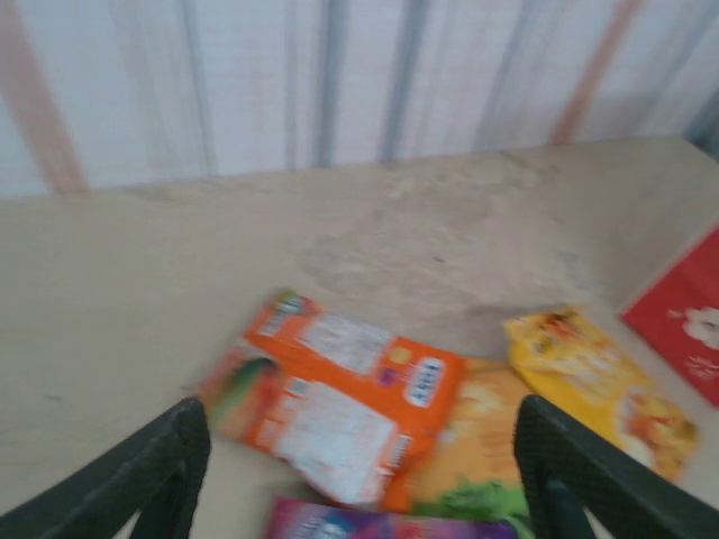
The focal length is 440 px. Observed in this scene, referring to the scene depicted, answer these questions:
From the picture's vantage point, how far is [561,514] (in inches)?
3.13

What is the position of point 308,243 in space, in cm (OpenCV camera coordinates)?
(-4.6, -2.3, 43.8)

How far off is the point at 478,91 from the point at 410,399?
1.253ft

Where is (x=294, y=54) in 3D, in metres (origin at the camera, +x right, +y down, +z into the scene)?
(-0.057, -0.203, 0.417)

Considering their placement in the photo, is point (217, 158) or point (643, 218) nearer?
point (217, 158)

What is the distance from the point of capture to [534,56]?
19.82 inches

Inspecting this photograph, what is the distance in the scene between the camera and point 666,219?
1.769ft

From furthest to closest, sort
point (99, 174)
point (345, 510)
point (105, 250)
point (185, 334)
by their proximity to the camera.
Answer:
point (99, 174) → point (105, 250) → point (185, 334) → point (345, 510)

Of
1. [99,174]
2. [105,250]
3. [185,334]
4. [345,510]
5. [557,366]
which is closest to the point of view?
[345,510]

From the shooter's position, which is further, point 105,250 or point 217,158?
point 217,158

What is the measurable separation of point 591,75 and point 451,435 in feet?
1.65

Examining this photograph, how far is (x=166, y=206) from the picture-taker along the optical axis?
44.9 cm

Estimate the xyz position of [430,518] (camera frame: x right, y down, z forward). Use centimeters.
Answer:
(4.2, 14.0, 24.2)

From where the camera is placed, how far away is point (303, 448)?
27.4 centimetres

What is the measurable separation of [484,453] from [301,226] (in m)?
0.27

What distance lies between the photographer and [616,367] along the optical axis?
1.116 ft

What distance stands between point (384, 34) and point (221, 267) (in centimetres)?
27.7

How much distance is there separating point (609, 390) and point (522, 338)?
0.07 m

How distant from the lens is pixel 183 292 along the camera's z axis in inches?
15.01

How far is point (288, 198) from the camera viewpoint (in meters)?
0.48

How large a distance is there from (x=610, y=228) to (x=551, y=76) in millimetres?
199

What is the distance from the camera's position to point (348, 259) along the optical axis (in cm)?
43.0

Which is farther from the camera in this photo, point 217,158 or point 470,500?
point 217,158
